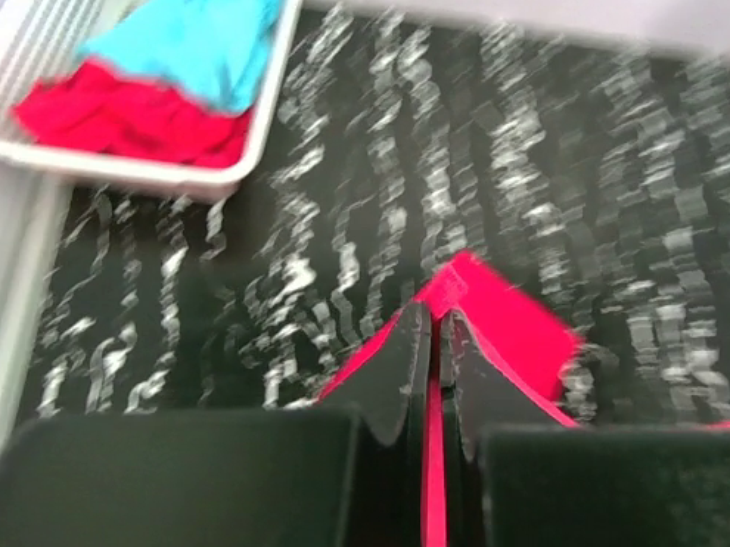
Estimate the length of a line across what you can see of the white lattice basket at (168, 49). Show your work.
Actual size ≈ 26.8 cm
Opposite edges: (2, 7), (281, 78)
Size in the image = √((281 − 2)² + (78 − 7)²) = 288 px
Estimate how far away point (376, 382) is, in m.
0.09
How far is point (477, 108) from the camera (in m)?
0.76
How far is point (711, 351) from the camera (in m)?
0.68
